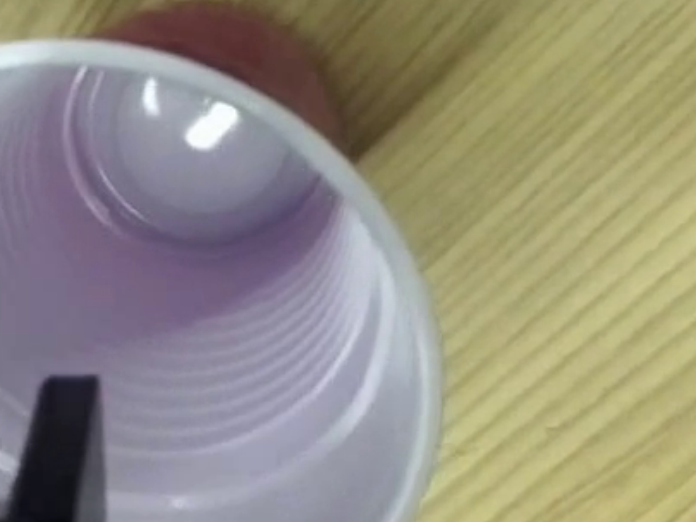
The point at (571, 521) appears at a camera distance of 12 inches.
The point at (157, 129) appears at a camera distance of 10 inches.
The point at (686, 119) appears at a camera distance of 11 inches.
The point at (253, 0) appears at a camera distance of 10 inches.
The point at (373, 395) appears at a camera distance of 7 inches.
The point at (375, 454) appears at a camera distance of 7 inches.
